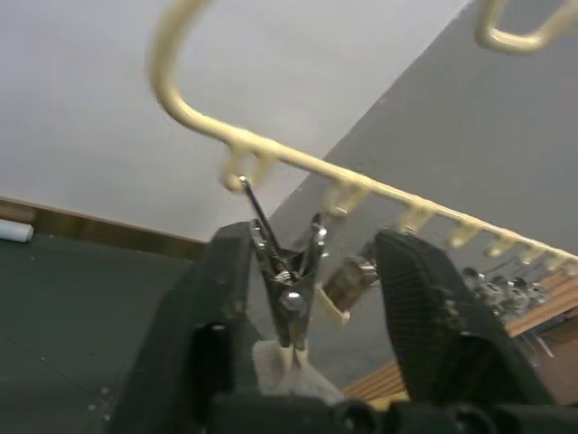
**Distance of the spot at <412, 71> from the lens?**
~89 centimeters

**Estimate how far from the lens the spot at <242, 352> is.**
~6 centimeters

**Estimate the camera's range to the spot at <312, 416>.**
~5 centimeters

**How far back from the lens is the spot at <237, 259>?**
~8 centimeters

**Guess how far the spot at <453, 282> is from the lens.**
~8 centimeters

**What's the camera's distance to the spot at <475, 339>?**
~6 centimeters

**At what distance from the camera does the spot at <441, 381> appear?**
~7 centimeters

